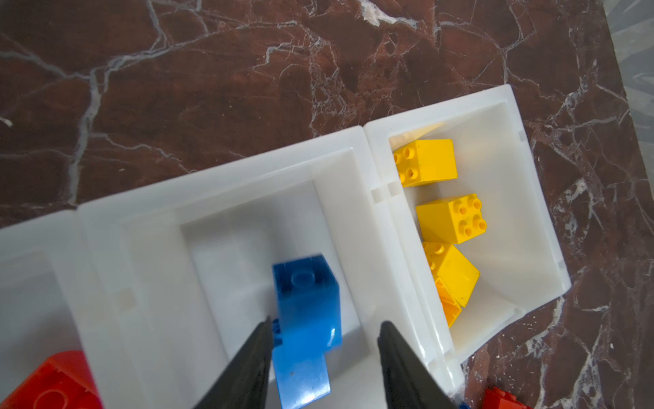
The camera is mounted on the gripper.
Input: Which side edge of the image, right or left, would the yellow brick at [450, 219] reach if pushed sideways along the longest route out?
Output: Left.
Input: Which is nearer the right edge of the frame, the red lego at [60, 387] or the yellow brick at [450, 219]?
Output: The yellow brick.
